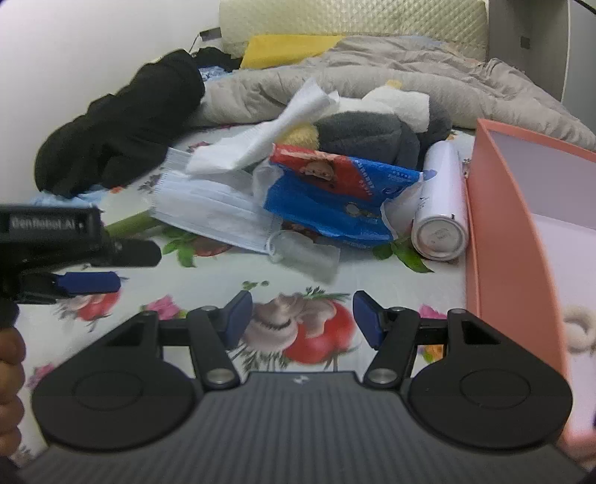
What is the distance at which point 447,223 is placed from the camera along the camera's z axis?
23.4cm

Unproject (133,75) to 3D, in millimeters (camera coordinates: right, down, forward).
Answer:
(-1074, -1006, 1321)

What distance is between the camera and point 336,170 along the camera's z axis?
0.237 metres

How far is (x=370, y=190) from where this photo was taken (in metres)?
0.246

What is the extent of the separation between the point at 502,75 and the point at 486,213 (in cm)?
98.7

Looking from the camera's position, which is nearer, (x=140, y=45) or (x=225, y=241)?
(x=225, y=241)

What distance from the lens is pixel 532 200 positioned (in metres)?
0.279

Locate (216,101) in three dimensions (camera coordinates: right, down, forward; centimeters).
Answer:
(-21.0, -32.8, 61.2)

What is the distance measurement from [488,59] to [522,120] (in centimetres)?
143.4

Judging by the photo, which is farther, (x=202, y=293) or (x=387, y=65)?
(x=387, y=65)

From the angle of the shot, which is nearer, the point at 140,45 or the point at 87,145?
the point at 87,145

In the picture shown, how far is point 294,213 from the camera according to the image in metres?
0.270

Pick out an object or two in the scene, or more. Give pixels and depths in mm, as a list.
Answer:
- crumpled white tissue [260,137]: 274 mm
- black garment [123,130]: 445 mm
- grey plush toy [368,135]: 280 mm
- bed [209,275]: 275 mm
- pink box [499,223]: 170 mm
- pleated pale-blue face mask [212,216]: 292 mm

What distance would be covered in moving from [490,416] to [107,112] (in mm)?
662

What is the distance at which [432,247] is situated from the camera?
0.255m

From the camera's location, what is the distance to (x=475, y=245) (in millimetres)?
226

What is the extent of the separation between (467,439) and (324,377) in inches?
1.48

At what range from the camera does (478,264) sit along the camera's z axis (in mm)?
208
